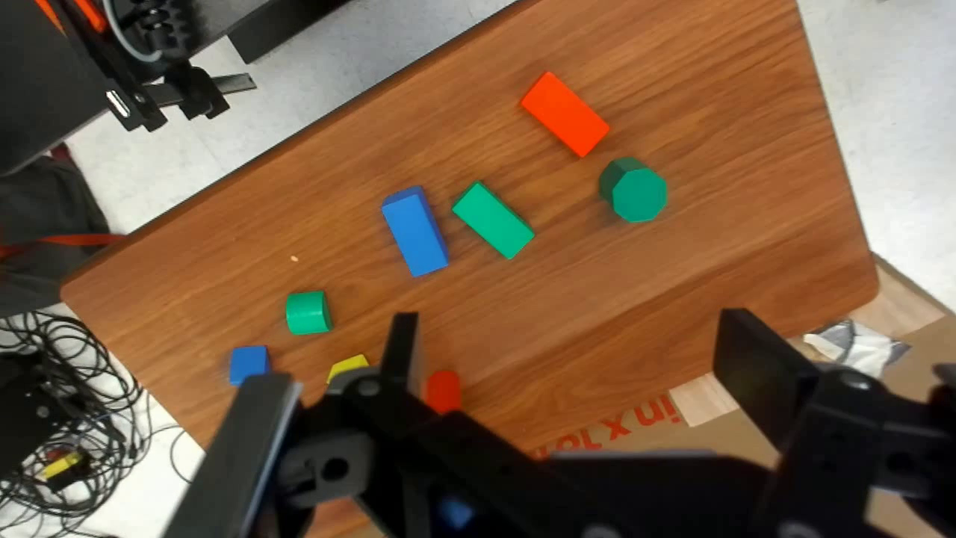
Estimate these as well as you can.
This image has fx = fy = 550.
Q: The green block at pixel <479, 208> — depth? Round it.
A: 40 cm
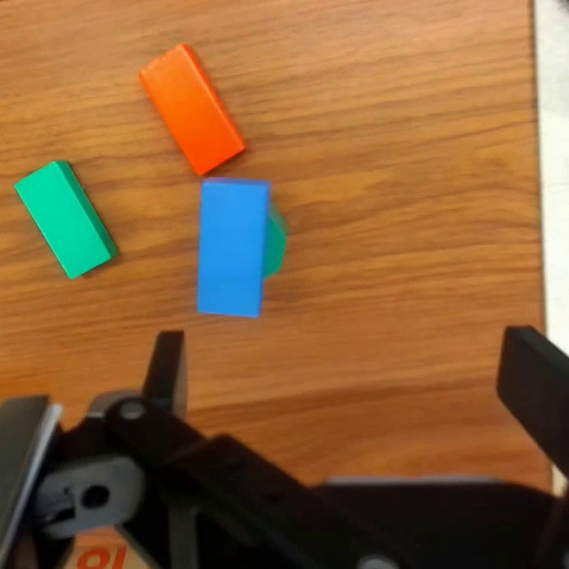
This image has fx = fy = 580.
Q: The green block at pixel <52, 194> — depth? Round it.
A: 31 cm
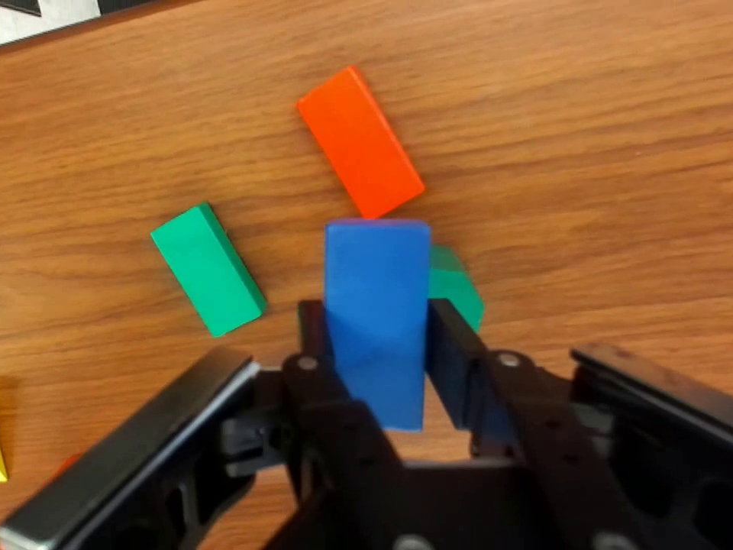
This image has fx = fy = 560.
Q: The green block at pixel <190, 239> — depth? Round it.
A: 26 cm
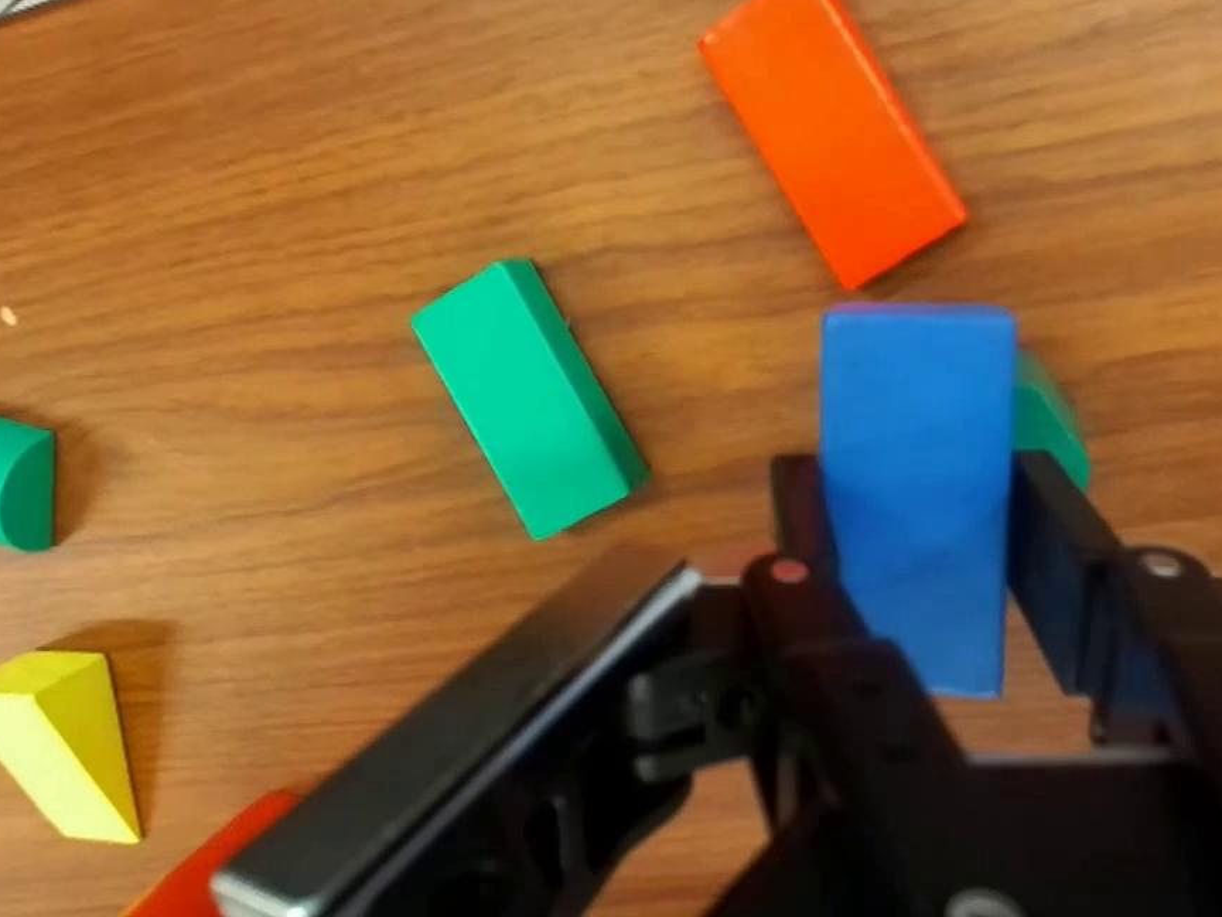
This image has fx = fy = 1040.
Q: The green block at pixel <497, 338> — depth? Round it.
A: 23 cm
